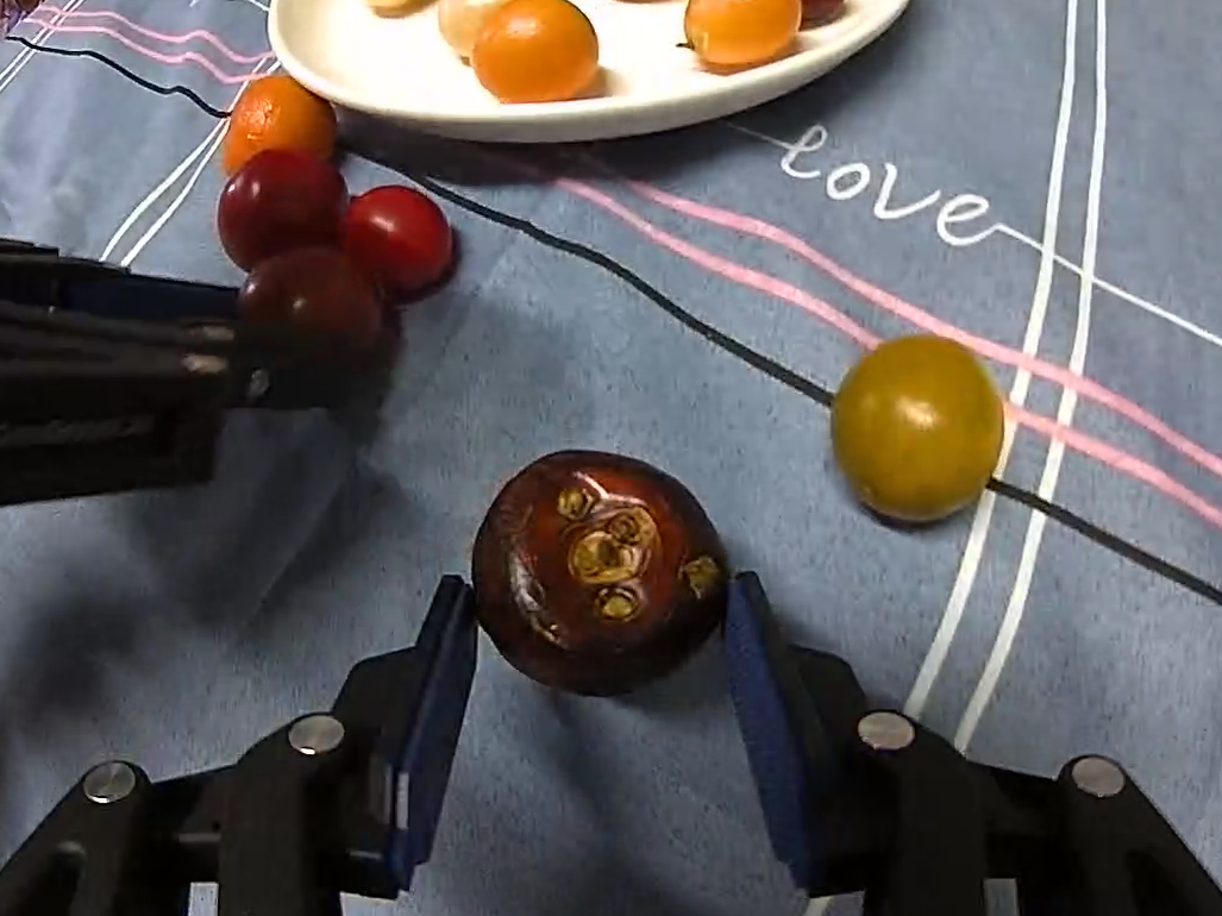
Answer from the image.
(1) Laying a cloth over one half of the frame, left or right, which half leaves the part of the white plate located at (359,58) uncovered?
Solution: Right
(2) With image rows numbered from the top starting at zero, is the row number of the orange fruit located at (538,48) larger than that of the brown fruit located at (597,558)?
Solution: No
